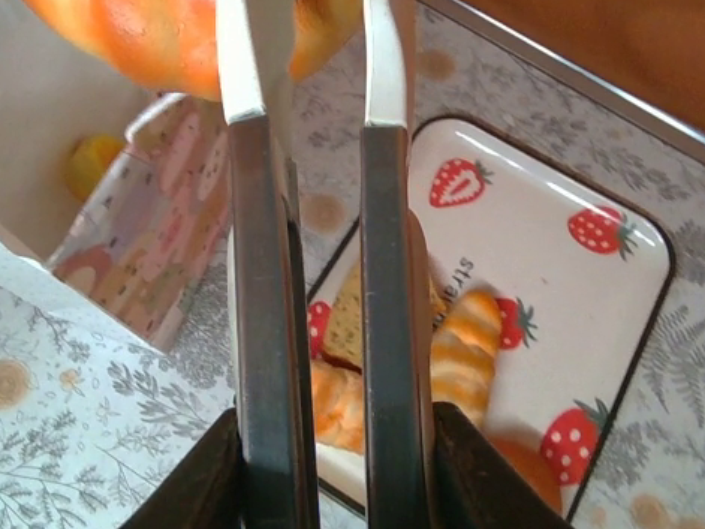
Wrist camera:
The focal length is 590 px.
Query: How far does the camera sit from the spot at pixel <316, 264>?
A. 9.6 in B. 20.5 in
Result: B. 20.5 in
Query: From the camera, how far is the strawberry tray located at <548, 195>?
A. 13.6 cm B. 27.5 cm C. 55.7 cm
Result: C. 55.7 cm
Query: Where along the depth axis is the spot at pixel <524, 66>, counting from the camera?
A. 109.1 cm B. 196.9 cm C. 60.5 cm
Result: C. 60.5 cm
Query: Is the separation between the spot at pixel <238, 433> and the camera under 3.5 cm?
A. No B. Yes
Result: A. No
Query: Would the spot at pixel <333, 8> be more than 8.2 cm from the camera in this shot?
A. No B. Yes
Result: B. Yes
